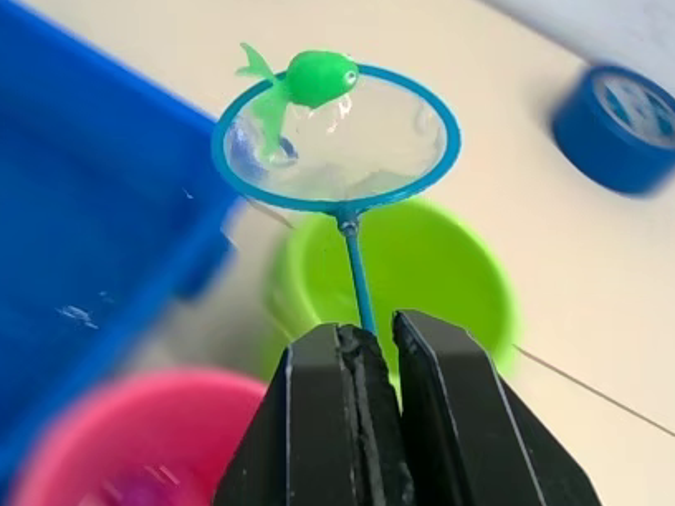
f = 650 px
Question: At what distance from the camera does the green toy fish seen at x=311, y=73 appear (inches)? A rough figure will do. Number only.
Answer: 8

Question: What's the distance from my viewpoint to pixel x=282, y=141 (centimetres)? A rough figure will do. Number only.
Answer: 20

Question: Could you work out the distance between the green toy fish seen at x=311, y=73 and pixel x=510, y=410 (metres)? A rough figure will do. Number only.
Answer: 0.16

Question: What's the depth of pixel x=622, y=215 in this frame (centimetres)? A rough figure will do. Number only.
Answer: 54

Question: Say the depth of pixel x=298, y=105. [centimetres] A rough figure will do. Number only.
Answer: 21

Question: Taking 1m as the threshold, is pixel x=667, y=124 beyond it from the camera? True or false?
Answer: False.

